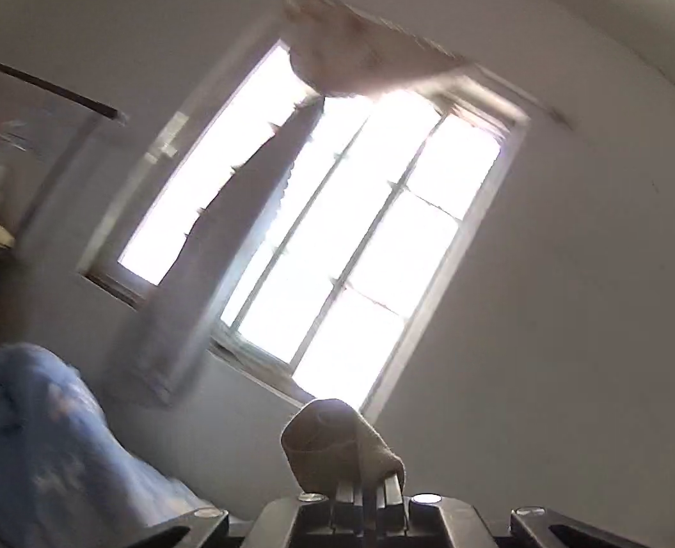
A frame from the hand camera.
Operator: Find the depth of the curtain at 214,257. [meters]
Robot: 1.17
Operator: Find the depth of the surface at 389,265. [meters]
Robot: 1.40
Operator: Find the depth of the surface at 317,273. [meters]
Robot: 1.39
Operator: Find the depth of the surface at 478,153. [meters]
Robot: 1.50
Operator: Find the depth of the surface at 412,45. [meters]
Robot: 1.44
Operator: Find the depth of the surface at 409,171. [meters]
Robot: 1.47
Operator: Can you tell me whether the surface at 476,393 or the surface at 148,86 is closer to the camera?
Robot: surface at 476,393
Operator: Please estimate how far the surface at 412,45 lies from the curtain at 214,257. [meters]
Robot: 0.93
